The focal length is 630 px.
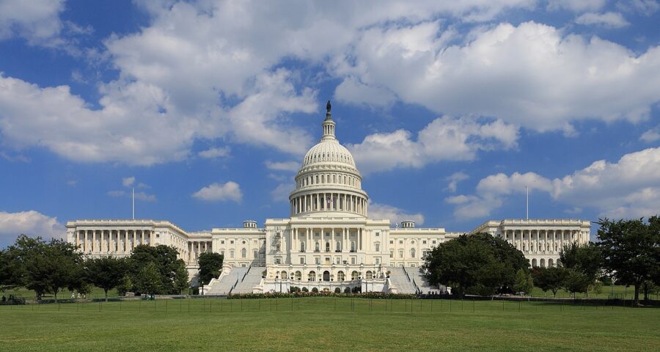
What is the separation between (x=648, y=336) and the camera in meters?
34.4

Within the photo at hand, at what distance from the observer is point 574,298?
7544 centimetres

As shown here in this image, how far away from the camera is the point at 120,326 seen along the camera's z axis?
130ft

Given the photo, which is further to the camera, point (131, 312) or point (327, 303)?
point (327, 303)

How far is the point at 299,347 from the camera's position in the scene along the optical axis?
29.3 metres

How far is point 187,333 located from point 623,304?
5075 cm

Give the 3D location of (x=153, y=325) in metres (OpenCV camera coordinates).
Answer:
(-11.19, 9.52, 39.97)

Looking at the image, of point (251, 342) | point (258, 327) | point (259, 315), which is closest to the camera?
point (251, 342)

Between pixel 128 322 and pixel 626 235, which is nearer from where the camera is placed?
pixel 128 322

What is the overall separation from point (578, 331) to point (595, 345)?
760 cm

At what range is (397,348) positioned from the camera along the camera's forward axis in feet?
94.7

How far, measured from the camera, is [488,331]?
37312mm

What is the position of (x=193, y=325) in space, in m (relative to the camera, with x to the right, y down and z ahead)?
(-8.76, 9.61, 40.53)

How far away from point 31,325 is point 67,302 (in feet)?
135

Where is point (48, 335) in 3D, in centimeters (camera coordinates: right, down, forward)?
(-1549, 876, 3459)

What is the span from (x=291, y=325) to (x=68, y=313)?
85.9 ft

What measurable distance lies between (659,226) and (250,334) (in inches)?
2180

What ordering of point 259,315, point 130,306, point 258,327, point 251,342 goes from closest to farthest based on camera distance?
point 251,342 → point 258,327 → point 259,315 → point 130,306

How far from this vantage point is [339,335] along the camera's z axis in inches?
1336

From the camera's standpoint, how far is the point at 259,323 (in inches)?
1660

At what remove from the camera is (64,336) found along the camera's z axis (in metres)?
34.1

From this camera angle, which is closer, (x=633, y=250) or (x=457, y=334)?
(x=457, y=334)

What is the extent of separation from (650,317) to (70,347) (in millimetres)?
41421
